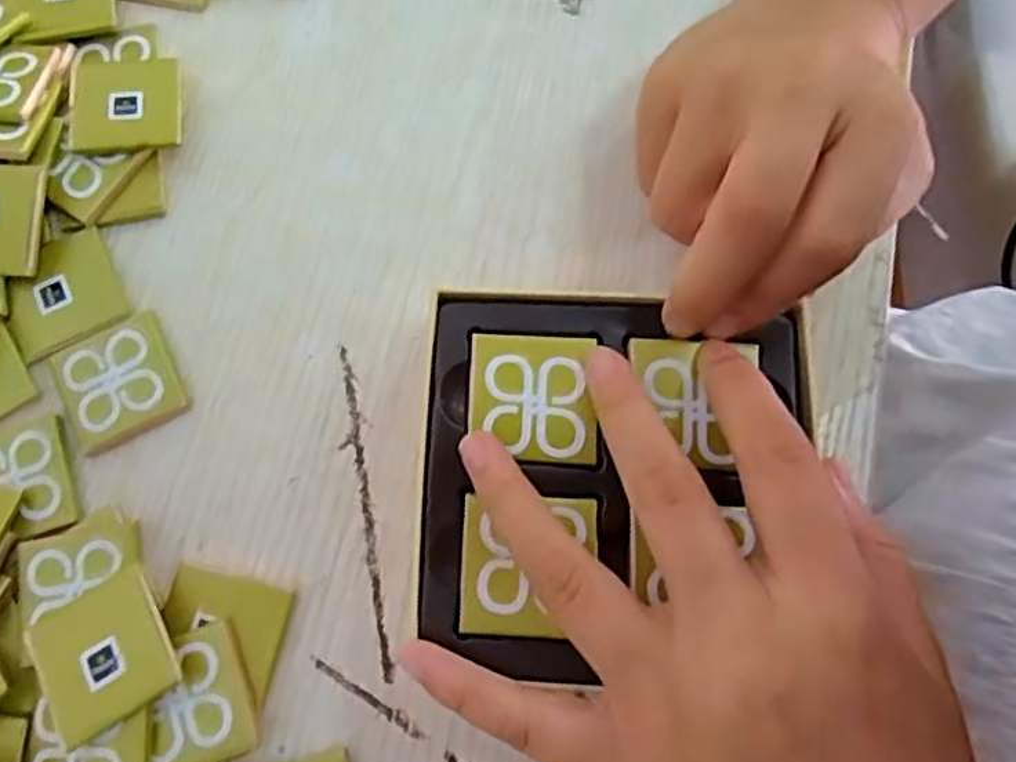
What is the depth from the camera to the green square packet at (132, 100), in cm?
27.6
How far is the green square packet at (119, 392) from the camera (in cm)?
25.7
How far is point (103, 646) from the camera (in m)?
0.22
